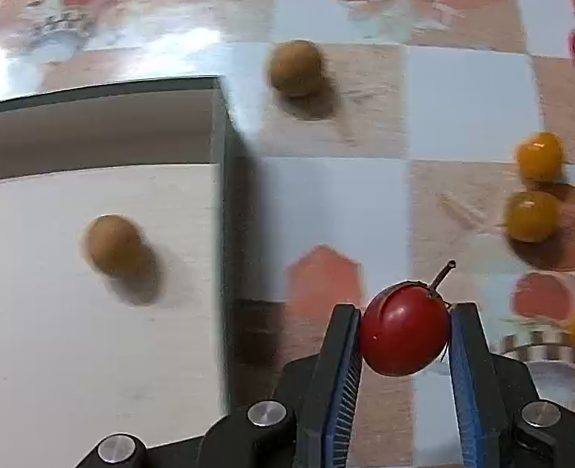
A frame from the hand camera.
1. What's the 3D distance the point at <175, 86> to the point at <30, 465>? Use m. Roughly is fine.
0.17 m
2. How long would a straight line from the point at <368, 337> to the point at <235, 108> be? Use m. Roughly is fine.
0.15 m
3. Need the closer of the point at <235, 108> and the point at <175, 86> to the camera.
the point at <175, 86>
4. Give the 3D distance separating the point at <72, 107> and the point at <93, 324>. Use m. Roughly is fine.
0.09 m
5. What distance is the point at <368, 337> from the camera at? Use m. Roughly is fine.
0.12 m
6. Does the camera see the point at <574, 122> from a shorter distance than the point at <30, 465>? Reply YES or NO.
NO
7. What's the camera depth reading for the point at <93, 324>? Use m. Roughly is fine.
0.20 m
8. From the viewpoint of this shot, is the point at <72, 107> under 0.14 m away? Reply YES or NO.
NO
